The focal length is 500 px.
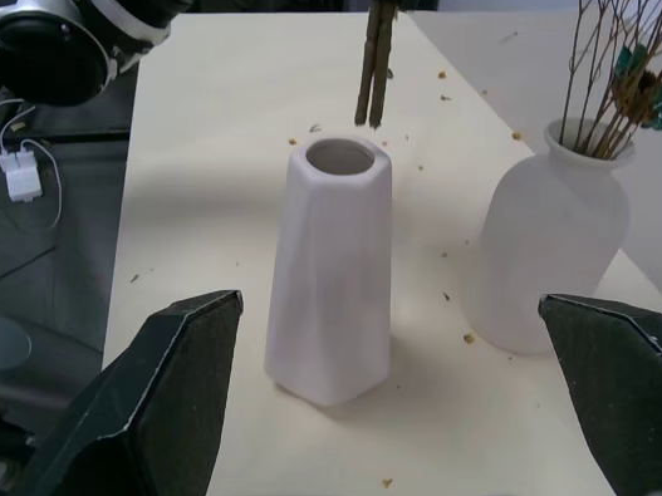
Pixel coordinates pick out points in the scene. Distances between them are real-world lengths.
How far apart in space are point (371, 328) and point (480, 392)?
0.311 feet

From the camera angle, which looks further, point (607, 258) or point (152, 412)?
point (607, 258)

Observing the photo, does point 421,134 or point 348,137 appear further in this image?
point 421,134

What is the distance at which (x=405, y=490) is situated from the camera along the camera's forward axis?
250 mm

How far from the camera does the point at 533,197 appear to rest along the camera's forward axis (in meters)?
0.269

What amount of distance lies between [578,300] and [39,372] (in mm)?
456

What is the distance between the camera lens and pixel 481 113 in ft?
1.860

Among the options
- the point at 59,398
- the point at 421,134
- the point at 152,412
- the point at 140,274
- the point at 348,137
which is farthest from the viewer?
the point at 421,134

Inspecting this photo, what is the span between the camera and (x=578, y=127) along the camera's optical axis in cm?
27.2

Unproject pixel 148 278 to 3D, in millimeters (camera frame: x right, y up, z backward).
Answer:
(-126, -21, -347)

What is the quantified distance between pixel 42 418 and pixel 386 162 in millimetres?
379

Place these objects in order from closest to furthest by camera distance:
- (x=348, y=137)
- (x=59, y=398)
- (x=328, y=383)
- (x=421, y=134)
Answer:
(x=348, y=137) → (x=328, y=383) → (x=59, y=398) → (x=421, y=134)

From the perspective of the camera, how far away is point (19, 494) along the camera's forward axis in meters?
0.053

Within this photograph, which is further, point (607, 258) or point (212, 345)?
point (607, 258)

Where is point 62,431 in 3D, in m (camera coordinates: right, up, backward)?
(-0.031, -0.022, -0.058)

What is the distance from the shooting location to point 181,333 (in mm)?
73

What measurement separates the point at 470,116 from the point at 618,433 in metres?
0.530

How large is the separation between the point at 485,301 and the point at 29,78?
313 mm

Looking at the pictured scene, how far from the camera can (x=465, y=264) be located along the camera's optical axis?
0.379 m

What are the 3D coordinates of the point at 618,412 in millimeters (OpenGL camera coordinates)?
(45, -26, -75)

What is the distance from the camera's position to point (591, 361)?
0.274 feet

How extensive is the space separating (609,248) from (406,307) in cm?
13.3

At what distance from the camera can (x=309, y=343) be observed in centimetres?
26.1
